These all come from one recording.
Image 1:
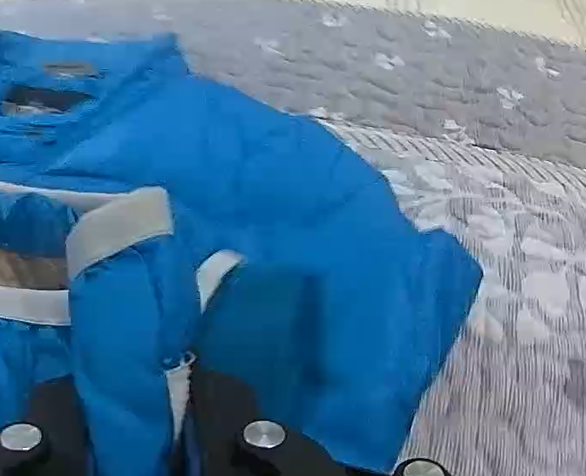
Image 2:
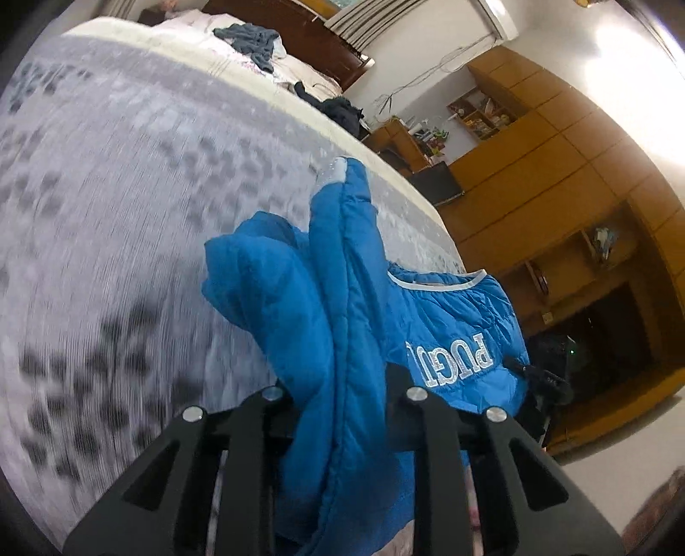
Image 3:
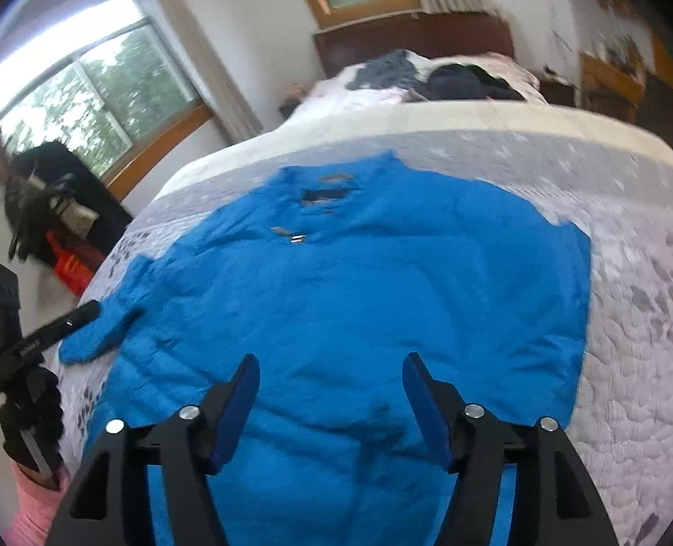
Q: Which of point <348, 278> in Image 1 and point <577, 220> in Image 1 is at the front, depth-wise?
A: Point <348, 278> in Image 1.
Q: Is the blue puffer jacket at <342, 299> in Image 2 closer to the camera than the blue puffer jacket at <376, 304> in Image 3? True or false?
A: True.
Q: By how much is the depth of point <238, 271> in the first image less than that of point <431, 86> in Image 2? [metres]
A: 2.202 metres.
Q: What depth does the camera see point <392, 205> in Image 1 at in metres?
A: 0.234 metres.
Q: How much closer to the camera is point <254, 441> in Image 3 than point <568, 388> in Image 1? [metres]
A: 0.056 metres.
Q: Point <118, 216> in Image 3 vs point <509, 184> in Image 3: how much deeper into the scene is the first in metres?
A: 0.746 metres.
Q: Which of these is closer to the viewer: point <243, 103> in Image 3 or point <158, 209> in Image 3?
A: Point <158, 209> in Image 3.
